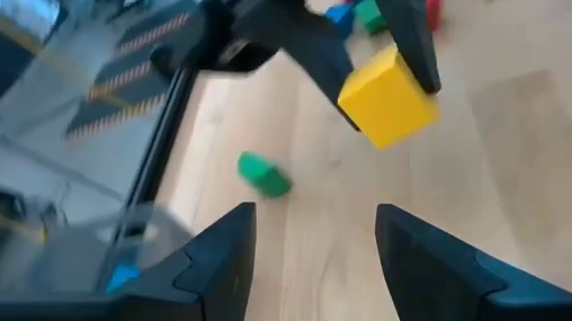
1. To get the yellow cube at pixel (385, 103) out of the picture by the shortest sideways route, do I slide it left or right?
right
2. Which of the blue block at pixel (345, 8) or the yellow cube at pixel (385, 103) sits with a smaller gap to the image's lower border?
the yellow cube
